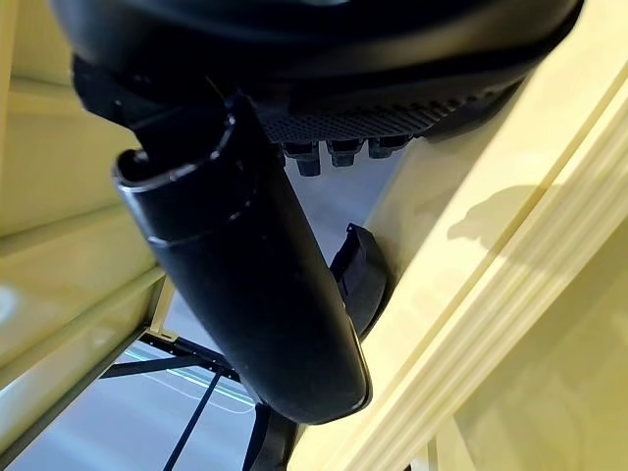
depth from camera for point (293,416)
8.9 centimeters.
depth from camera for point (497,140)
23.1 centimeters.
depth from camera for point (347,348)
7.7 centimeters.
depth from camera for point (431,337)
19.6 centimeters.
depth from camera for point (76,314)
42.0 centimeters.
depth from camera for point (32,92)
20.8 centimeters.
